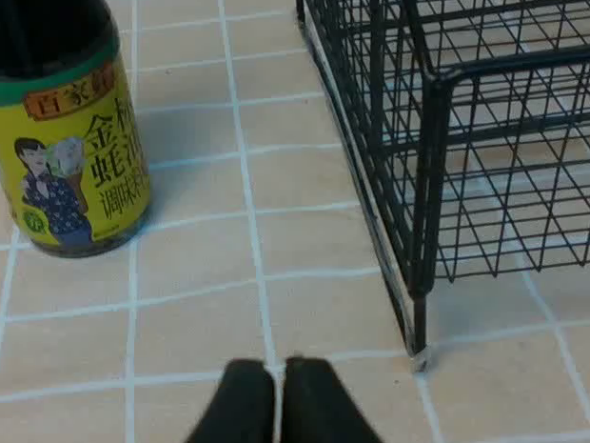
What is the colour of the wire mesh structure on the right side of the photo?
The wire mesh structure is black.
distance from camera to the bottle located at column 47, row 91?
0.291 m.
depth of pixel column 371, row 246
0.348 m.
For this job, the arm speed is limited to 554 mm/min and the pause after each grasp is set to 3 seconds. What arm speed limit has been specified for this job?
554 mm/min
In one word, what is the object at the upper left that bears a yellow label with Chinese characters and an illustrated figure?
Bottle
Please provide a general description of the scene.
A bottle with a yellow label stands at the upper left of a beige surface marked with a grid of pale lines. A black wire structure resembling a basket or rack occupies the upper right. Two dark, blurred gripper tips are visible at the bottom edge of the view.
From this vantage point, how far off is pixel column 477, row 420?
0.285 m.
